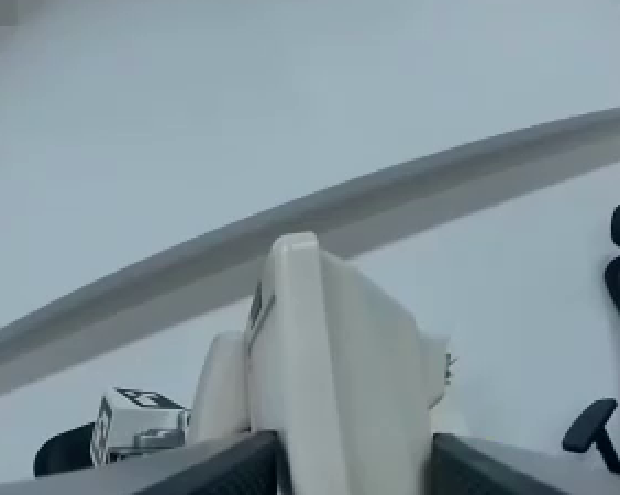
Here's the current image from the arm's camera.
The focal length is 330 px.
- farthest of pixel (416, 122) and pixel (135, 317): pixel (135, 317)
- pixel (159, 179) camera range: 33.0 inches
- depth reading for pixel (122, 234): 32.1 inches
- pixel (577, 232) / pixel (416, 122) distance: 25.8 inches
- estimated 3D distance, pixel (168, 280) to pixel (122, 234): 7.9 inches
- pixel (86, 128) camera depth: 35.8 inches
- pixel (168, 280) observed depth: 37.6 inches
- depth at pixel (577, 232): 34.7 inches
